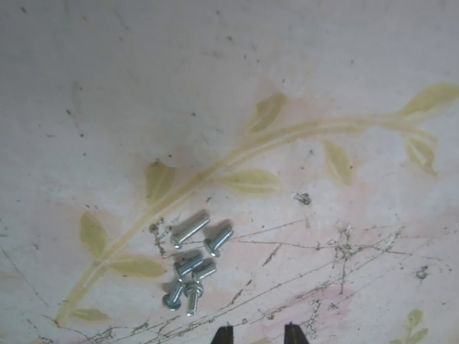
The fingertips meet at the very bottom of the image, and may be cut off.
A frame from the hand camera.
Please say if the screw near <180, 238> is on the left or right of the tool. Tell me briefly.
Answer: My answer: left.
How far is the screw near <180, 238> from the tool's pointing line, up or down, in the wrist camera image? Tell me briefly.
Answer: Jog 17 mm up.
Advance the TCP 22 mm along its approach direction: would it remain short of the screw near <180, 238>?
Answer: Yes.
